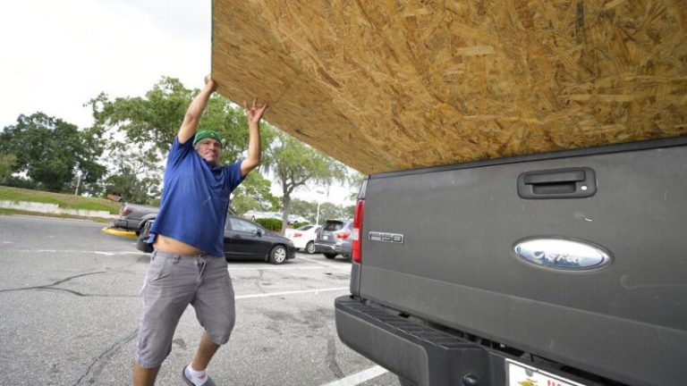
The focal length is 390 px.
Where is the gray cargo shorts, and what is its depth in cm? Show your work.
Location: (175, 297)
Opposite edges: (135, 359), (223, 256)
Span in pixels = √((223 - 135)² + (359 - 256)²) = 135 px
Real span ≈ 80.3 cm
Distance from the camera = focal length × real span / span in pixels = 390 × 80.3 / 135 = 232.0 cm
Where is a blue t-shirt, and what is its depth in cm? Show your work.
Location: (195, 199)
Opposite edges: (191, 139), (195, 247)
Span in pixels = √((195 - 191)² + (247 - 139)²) = 108 px
Real span ≈ 68.6 cm
Distance from the camera = focal length × real span / span in pixels = 390 × 68.6 / 108 = 247.7 cm
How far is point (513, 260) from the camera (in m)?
1.646
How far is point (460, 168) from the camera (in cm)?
192.9
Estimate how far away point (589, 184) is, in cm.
150.4
